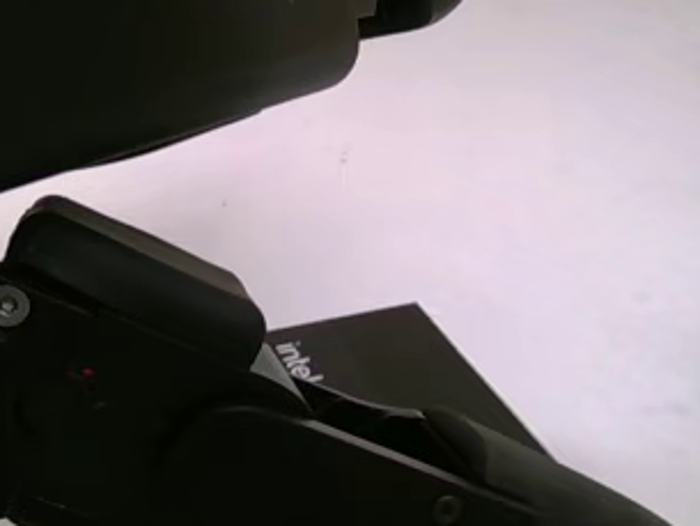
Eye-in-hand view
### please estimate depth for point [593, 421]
25.2 centimetres

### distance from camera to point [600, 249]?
32.9 centimetres

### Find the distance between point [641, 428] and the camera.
25.1 centimetres

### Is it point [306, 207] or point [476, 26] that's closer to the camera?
point [306, 207]

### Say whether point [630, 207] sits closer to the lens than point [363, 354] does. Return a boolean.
false

